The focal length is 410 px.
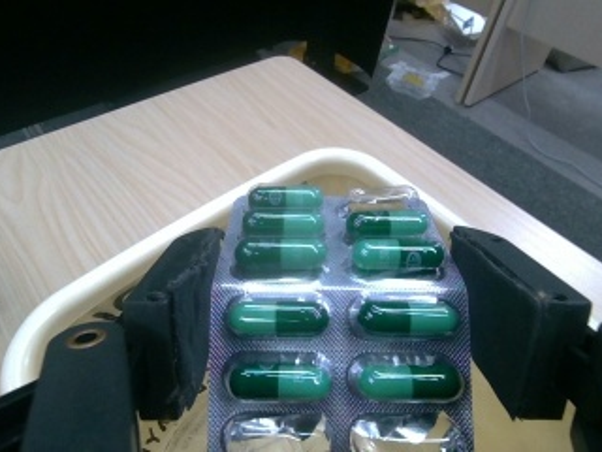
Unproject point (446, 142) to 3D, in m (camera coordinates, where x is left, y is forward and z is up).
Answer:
(-0.517, 1.454, 0.297)

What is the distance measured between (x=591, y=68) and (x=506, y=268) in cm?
230.9

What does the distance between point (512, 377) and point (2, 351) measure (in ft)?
1.014

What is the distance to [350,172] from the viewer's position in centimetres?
18.1

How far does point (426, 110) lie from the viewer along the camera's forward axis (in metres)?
1.566

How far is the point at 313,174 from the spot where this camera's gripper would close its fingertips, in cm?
7.5

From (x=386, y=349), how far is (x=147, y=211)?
1.020 feet

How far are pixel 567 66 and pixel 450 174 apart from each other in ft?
6.130

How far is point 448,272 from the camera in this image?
8.5 cm

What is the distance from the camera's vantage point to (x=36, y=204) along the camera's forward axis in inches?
13.70

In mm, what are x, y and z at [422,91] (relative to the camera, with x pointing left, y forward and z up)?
(-490, 1650, 543)

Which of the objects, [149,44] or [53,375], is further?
[149,44]

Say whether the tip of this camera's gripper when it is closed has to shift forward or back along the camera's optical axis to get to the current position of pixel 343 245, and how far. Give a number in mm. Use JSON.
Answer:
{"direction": "back", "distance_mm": 23}

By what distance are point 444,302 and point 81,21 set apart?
122.9 centimetres

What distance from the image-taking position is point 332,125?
446 mm

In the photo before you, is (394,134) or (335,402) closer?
(335,402)

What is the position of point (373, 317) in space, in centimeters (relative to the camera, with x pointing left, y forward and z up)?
(-1.3, 7.6, -1.7)

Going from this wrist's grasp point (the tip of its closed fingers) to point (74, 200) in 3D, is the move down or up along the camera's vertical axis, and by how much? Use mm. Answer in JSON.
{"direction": "up", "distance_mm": 29}

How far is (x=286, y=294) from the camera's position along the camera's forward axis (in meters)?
0.079

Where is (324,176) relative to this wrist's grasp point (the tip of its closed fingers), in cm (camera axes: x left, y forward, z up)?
(-0.3, 7.3, 2.9)

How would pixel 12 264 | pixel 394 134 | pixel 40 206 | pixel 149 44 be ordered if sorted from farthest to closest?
1. pixel 149 44
2. pixel 394 134
3. pixel 40 206
4. pixel 12 264

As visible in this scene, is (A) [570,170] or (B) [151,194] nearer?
(B) [151,194]

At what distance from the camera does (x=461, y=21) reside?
191.3 cm

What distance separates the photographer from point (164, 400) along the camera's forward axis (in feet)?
0.230

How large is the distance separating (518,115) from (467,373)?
1773mm

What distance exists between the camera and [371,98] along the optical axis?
62.63 inches

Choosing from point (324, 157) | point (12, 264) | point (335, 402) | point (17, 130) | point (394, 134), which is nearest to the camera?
point (335, 402)
